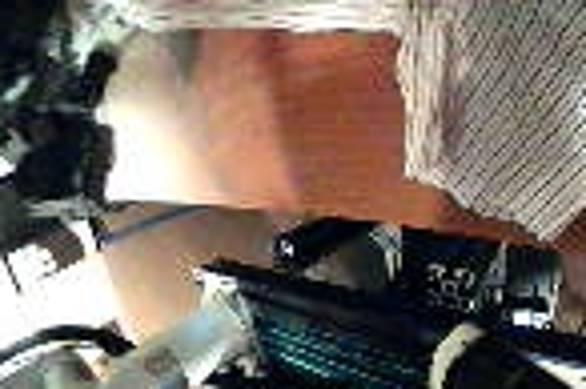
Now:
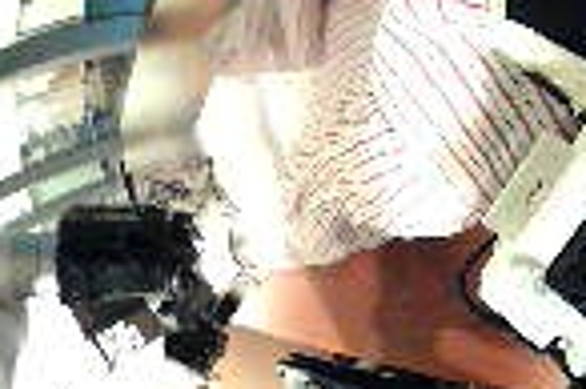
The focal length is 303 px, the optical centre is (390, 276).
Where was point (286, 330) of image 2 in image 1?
[223, 190]
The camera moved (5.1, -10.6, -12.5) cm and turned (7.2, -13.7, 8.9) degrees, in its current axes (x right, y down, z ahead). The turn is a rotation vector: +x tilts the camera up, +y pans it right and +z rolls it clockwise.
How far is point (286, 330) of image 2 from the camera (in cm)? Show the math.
Same point in image 1: (223, 190)
Lens distortion: too large to triangulate
Estimated depth ≈ 42.7 cm
